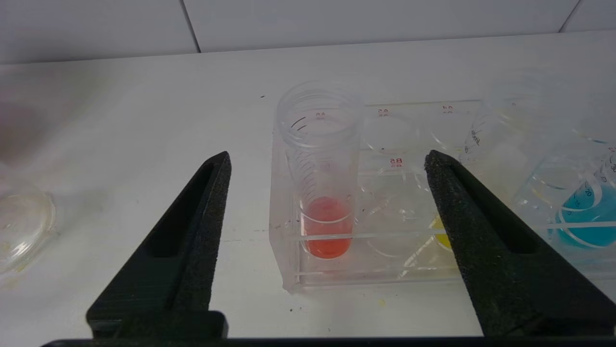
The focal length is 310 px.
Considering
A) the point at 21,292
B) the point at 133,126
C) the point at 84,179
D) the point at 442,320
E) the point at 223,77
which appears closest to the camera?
the point at 442,320

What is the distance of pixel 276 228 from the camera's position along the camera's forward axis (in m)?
0.221

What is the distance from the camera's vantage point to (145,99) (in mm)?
308

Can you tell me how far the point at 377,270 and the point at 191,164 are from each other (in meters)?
0.167

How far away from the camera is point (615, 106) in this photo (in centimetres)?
27.8

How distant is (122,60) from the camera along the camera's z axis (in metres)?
0.347

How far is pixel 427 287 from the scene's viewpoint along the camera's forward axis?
0.194 m

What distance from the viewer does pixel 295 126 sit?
0.900 feet

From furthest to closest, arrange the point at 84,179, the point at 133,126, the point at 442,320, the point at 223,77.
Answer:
1. the point at 223,77
2. the point at 133,126
3. the point at 84,179
4. the point at 442,320

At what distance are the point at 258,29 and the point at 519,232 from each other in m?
0.319

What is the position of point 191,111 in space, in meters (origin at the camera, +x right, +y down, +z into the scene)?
(-0.108, -0.057, 0.295)

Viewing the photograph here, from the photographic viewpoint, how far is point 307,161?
0.216 meters

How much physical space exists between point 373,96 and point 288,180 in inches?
4.82

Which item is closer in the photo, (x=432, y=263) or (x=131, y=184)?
(x=432, y=263)

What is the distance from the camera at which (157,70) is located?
0.334 metres

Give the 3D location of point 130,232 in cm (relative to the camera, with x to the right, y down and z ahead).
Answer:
(-12.6, 4.5, 22.4)

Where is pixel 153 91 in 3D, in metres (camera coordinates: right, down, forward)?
(-0.154, -0.081, 0.314)

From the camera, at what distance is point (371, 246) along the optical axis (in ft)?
0.682

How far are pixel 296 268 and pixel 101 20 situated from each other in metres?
0.319

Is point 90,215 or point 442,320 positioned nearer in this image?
point 442,320

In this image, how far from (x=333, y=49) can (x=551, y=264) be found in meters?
0.314

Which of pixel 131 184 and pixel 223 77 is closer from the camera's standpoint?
pixel 131 184
